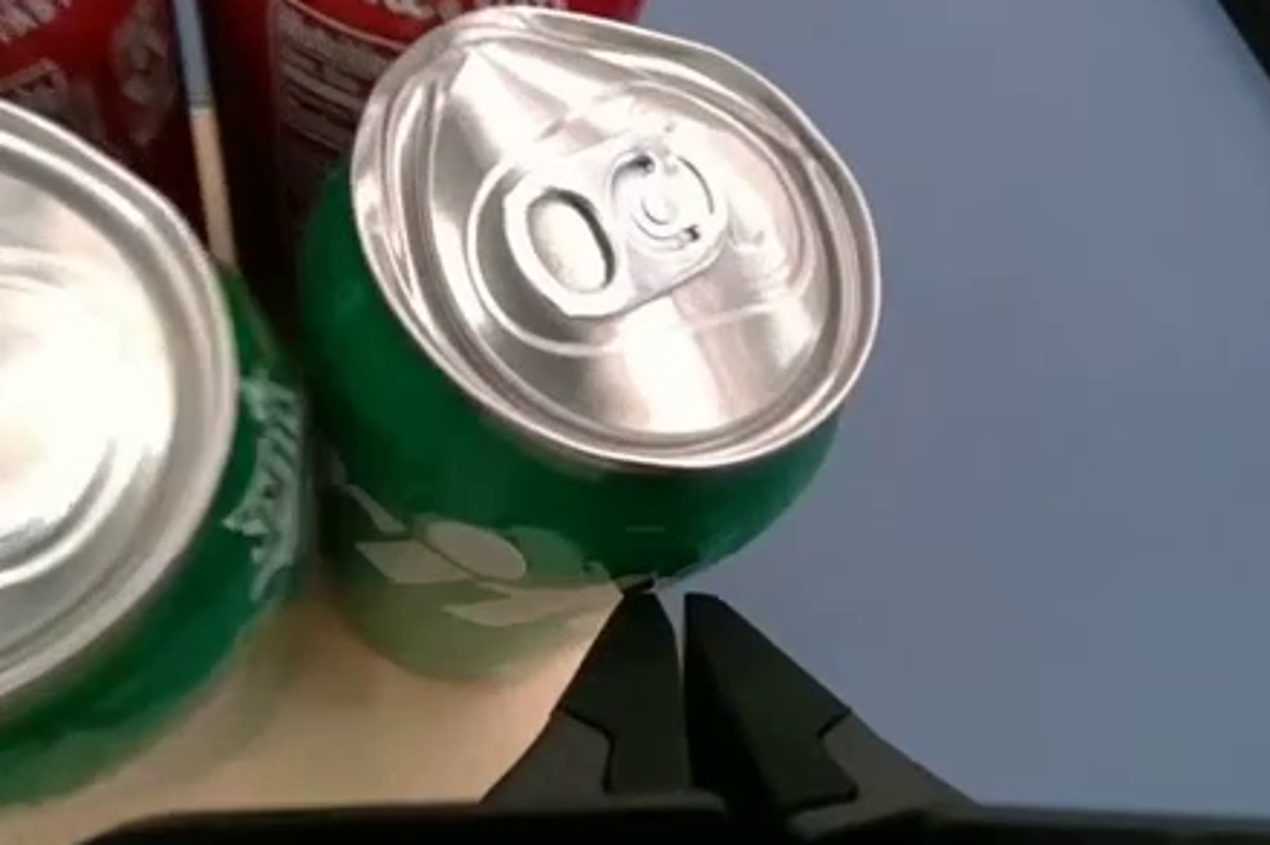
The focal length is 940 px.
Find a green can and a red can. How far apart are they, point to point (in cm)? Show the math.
Green can: at (590, 318), depth: about 8.8 cm
Red can: at (38, 27), depth: about 9.8 cm
Offset in the image plane: about 6.7 cm
Depth offset = 9.8 - 8.8 = 1.0 cm
Distance = sqrt(offset in the image plane^2 + depth offset^2) = sqrt(6.7^2 + 1.0^2) = 6.8 cm
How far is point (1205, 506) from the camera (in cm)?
35.2
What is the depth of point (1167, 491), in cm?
34.8
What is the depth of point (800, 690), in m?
0.080
